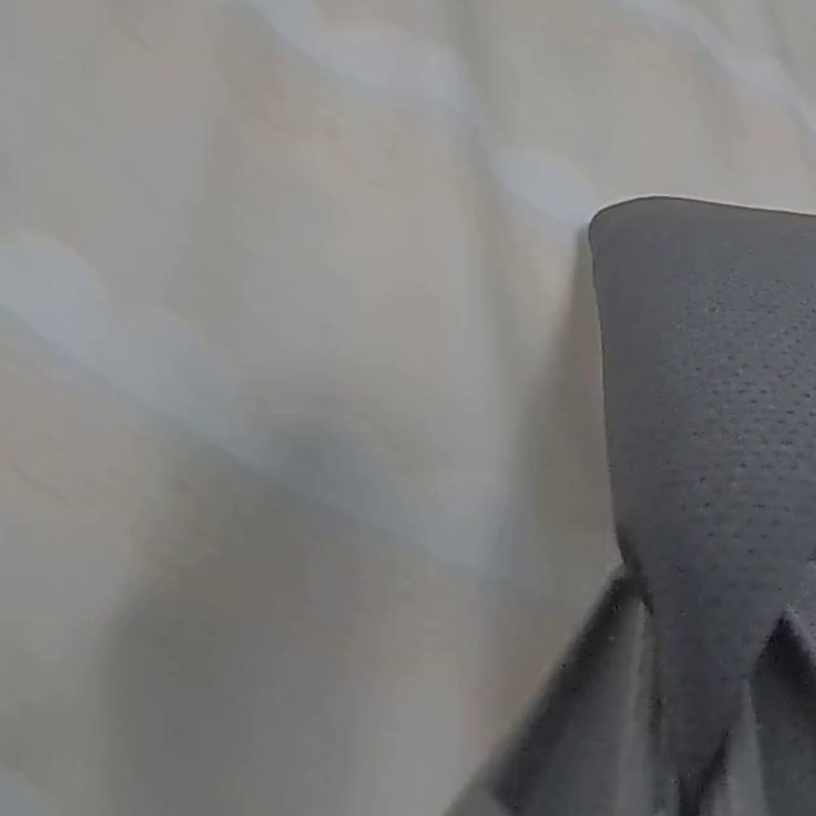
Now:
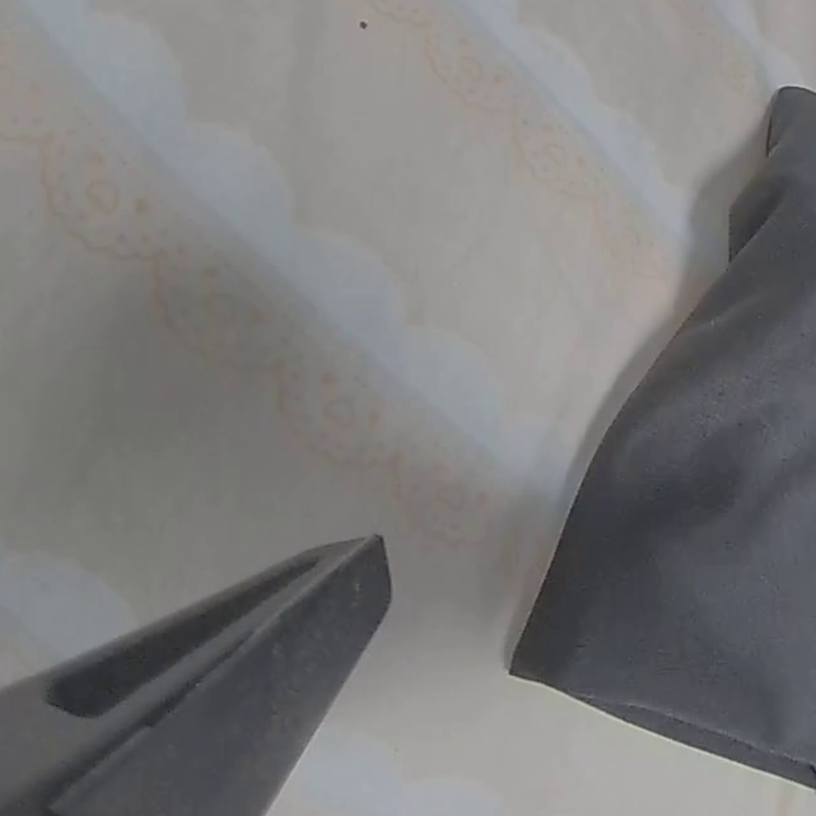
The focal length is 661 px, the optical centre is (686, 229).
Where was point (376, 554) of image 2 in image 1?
moved
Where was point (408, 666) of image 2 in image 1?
out of view
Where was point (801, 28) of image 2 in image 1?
out of view
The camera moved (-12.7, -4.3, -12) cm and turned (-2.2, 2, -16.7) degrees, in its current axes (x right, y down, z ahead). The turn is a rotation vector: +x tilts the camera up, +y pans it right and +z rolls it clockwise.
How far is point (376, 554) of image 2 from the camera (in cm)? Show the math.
Match in image 1: it moved, so can't triangulate
Estimated depth ≈ 8.6 cm
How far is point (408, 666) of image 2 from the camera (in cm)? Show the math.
Match in image 1: out of view, so can't triangulate
Estimated depth ≈ 10.7 cm
